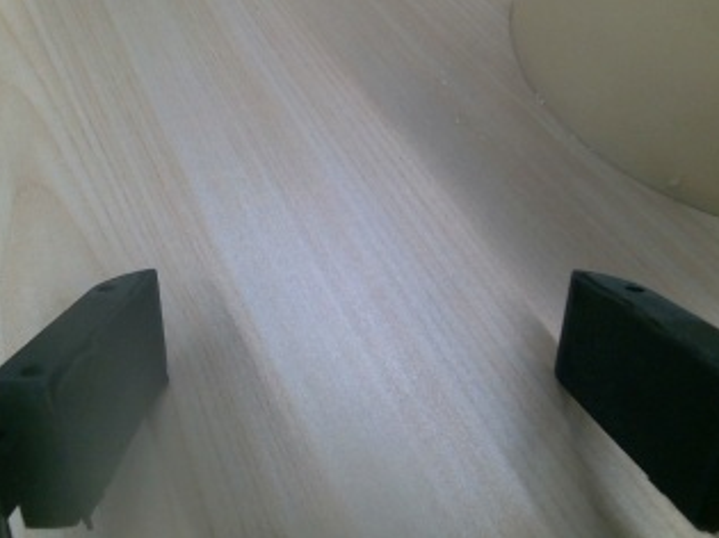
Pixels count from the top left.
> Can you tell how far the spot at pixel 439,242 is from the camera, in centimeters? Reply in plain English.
The spot at pixel 439,242 has a depth from the camera of 11.9 centimetres.
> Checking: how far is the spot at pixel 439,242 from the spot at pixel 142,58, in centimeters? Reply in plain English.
The vector from the spot at pixel 439,242 to the spot at pixel 142,58 has a length of 10.5 centimetres.
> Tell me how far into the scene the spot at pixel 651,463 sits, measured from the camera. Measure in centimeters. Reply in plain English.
The spot at pixel 651,463 is at a depth of 7.4 centimetres.
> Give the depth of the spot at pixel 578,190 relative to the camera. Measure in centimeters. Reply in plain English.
The spot at pixel 578,190 has a depth from the camera of 12.9 centimetres.
